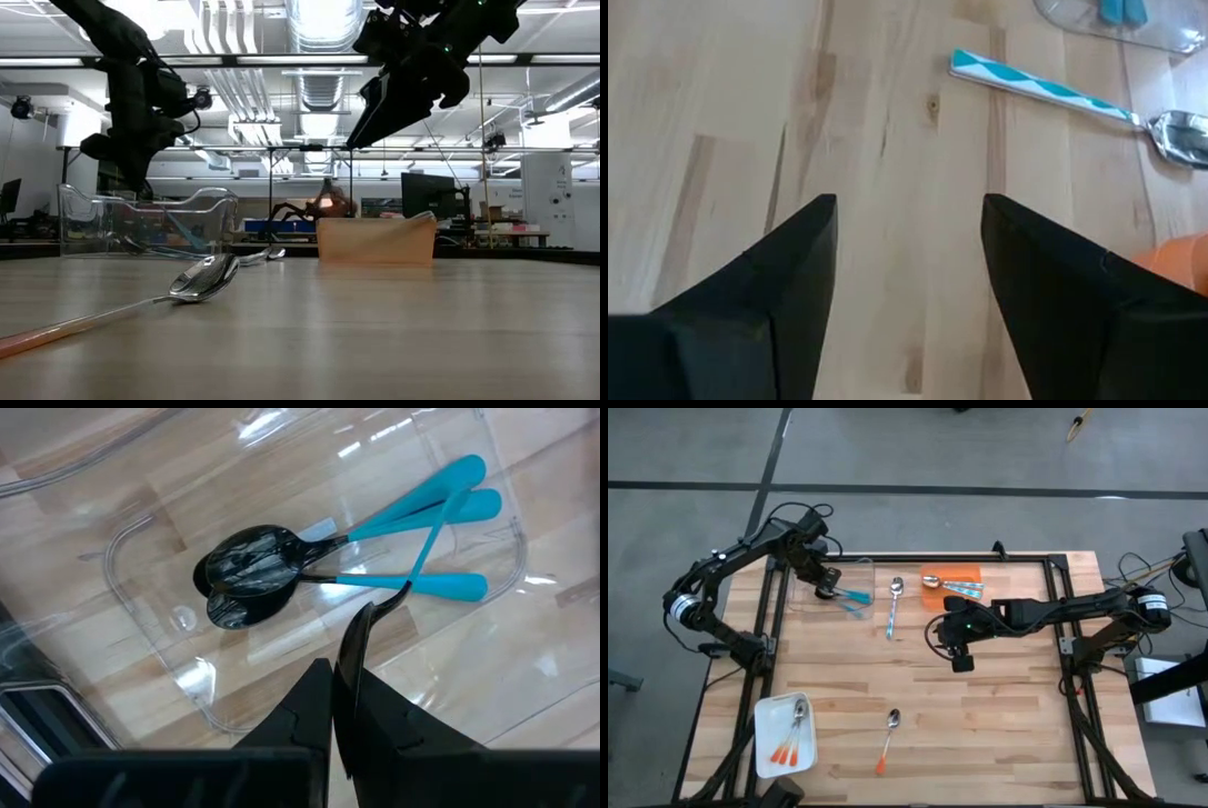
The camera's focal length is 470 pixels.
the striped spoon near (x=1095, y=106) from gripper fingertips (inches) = 9.0
